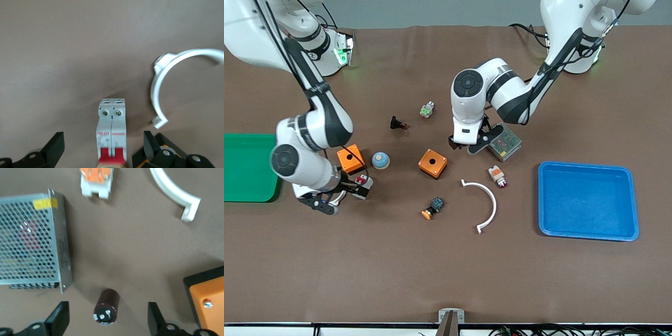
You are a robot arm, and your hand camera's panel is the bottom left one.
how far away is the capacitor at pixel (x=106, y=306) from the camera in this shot About 19.7 centimetres.
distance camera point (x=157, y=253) About 22.4 centimetres.
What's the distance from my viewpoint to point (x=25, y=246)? About 20.6 centimetres.
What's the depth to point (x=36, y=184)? About 22.9 centimetres.
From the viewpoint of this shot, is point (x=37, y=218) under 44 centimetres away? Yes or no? Yes.
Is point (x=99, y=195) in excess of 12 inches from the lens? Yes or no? No.
